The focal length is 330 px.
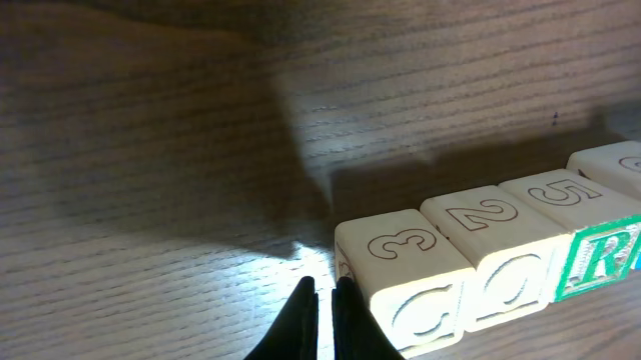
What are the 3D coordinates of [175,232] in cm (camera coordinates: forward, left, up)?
(9.0, 4.1, -1.4)

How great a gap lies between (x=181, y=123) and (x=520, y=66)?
0.096m

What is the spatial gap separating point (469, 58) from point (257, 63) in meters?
0.058

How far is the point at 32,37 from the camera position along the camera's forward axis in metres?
0.064

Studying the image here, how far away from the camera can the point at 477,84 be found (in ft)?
0.310

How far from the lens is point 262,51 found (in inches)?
3.00

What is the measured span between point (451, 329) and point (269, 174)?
66 mm

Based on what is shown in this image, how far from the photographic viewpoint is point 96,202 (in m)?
0.081

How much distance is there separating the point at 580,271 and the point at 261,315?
0.328ft

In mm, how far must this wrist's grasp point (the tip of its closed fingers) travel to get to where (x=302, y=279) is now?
9

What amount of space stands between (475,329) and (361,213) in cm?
4.6

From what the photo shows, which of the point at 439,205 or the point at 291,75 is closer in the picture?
the point at 291,75

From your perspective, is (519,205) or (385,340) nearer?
(385,340)

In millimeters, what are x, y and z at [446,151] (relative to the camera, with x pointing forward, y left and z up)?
(102, -39, 9)

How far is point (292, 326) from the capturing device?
0.065 m

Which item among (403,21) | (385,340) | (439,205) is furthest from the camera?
(439,205)

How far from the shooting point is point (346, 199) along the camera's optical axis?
10.0 centimetres

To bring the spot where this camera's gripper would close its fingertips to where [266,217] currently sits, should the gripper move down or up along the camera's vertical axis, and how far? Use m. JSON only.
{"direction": "up", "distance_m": 0.023}

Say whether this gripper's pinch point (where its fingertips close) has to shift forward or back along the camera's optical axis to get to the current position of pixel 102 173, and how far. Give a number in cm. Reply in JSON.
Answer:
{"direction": "back", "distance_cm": 1.7}

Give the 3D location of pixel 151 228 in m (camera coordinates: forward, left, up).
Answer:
(0.087, 0.046, -0.013)

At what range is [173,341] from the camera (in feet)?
0.347

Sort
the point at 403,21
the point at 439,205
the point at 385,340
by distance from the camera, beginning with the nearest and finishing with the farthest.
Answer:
1. the point at 385,340
2. the point at 403,21
3. the point at 439,205

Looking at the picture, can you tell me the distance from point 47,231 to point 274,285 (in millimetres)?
63

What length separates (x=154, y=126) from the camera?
7.7cm

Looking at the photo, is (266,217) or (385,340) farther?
(266,217)

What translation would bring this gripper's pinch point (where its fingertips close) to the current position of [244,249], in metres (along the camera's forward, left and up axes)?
(0.003, 0.022, 0.013)

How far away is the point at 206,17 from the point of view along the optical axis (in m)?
0.070
